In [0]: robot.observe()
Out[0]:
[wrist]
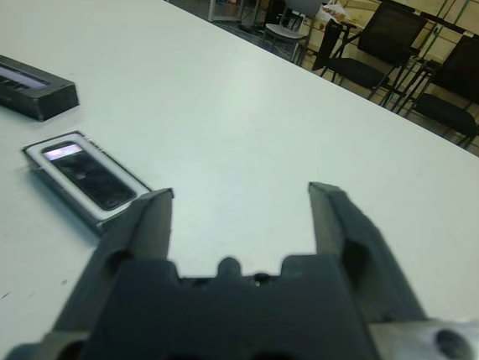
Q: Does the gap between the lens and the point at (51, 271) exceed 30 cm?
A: Nope
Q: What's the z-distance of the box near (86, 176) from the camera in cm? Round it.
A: 19 cm, roughly.
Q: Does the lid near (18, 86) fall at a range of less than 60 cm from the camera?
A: Yep
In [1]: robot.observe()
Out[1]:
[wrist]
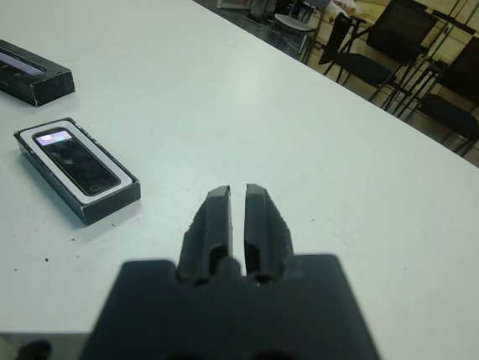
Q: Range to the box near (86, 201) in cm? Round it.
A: Its depth is about 18 cm.
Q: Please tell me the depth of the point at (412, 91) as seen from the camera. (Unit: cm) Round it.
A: Estimated at 218 cm.
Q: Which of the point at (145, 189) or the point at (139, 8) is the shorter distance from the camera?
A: It looks like the point at (145, 189) is nearer.
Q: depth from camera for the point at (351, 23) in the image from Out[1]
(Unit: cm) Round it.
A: 202 cm.
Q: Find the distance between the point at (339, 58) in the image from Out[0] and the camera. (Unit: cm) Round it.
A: About 214 cm.
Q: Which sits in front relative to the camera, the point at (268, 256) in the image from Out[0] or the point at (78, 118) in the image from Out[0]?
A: It looks like the point at (268, 256) in the image from Out[0] is nearer.
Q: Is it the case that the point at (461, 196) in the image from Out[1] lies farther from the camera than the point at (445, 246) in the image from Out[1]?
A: Yep
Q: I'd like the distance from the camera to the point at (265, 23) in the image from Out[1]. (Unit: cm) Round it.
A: 307 cm or so.
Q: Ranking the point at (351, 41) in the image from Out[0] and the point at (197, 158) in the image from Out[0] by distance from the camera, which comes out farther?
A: I think the point at (351, 41) in the image from Out[0].
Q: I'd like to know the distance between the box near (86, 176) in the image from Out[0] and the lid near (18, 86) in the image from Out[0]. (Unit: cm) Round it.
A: Close to 16 cm.
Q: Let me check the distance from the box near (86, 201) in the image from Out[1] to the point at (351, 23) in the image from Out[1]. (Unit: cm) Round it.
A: Roughly 242 cm in a straight line.
